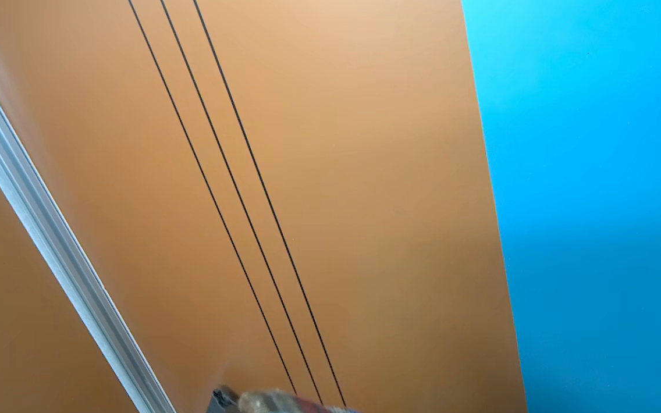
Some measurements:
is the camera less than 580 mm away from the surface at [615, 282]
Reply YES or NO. YES
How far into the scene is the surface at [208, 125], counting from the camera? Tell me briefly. Somewhere near 396 mm.
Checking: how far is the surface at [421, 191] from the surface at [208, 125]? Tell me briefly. About 218 mm.
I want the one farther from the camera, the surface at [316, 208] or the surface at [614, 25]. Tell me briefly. Looks like the surface at [316, 208].
